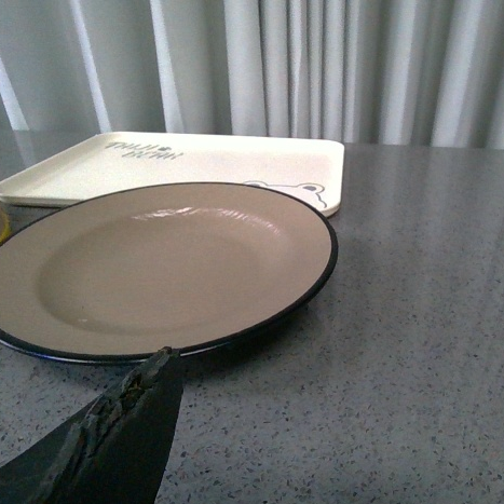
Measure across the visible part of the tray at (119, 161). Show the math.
Actual size ~ 39.2 cm
Edge pixels: (29, 167), (342, 177)
Size in the image = sqrt((342 - 29)**2 + (177 - 167)**2) = 313 px
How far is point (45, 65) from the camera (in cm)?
71.1
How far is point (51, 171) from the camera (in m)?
0.55
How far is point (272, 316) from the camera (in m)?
0.22
